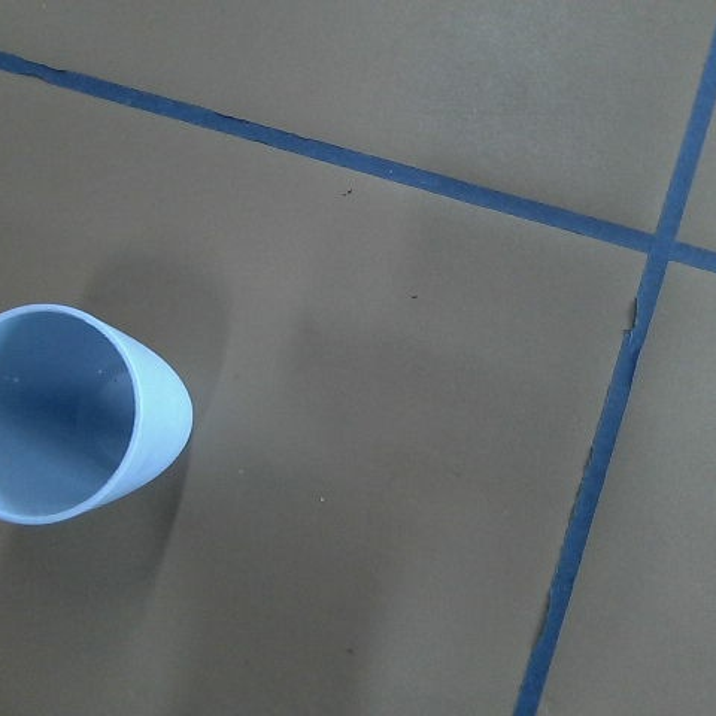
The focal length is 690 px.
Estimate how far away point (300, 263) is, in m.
0.351
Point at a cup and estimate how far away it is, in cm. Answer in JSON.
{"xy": [63, 413], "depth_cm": 33.1}
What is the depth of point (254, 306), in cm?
35.1
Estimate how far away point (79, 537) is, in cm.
34.5
